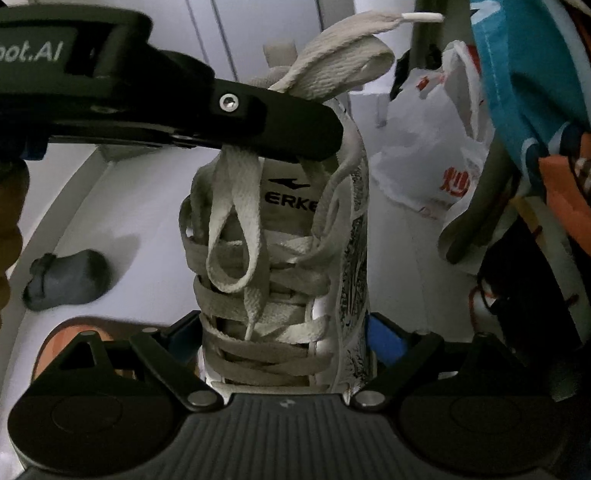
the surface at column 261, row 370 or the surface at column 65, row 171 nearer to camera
the surface at column 261, row 370

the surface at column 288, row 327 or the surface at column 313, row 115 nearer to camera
the surface at column 313, row 115

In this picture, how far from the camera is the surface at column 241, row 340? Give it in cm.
10.0 centimeters

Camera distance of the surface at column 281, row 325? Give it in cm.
10.5 centimeters

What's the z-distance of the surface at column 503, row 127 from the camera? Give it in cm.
11.6 centimeters

